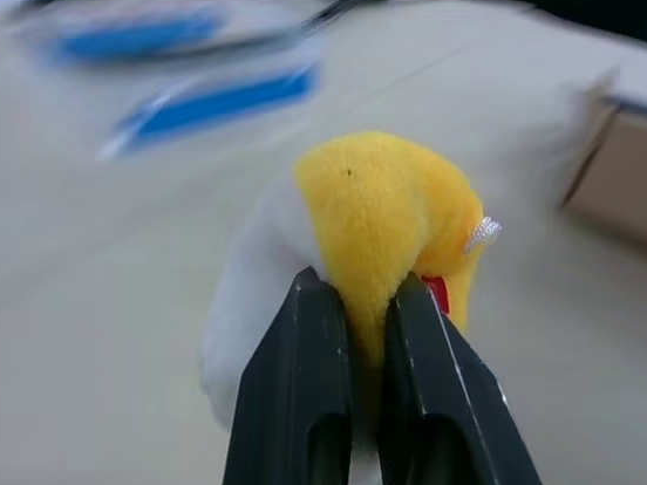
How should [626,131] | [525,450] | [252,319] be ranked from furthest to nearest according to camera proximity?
[626,131]
[252,319]
[525,450]

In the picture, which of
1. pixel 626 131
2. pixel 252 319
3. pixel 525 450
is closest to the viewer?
pixel 525 450

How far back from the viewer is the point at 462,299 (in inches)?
4.43

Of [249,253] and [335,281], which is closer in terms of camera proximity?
[335,281]

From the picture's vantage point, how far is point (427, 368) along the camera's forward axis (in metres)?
0.062

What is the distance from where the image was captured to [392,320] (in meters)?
0.069

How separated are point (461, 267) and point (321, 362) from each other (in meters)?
0.056

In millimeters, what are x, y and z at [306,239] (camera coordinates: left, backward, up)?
(3, -82, 0)

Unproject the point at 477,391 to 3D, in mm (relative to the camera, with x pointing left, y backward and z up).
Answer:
(-20, -61, -20)

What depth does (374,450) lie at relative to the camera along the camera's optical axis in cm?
7.2

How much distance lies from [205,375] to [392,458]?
2.05 inches

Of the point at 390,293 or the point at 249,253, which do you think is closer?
the point at 390,293

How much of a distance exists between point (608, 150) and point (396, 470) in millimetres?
250

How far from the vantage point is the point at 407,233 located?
78mm

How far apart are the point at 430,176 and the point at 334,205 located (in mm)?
25

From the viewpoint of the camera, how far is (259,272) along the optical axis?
10.0 cm

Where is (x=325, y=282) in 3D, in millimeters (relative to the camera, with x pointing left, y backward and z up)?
(0, -74, -7)

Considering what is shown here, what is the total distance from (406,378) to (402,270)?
1.9 centimetres

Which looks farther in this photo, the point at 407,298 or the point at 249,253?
the point at 249,253

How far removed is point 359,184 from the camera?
0.079 metres

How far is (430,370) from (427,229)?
3.4cm

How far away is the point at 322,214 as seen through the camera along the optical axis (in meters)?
0.078

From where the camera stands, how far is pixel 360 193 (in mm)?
78
